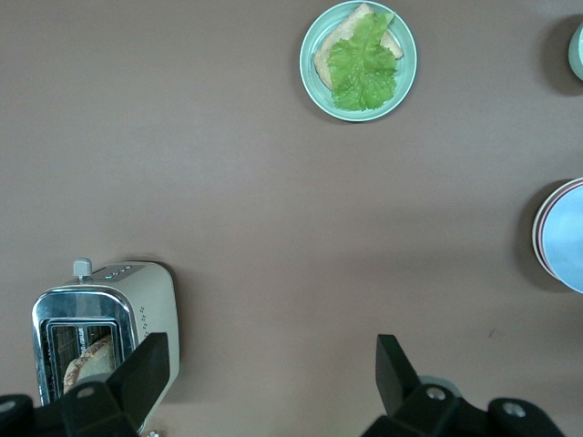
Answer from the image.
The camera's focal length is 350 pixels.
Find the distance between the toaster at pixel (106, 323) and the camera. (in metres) 0.503 metres
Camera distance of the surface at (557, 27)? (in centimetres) 61.4 centimetres
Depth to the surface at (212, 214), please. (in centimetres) 66.0 centimetres
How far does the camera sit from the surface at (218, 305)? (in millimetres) 678 millimetres
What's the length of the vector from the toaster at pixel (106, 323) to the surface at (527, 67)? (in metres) 0.812 metres
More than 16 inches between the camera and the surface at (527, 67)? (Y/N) Y
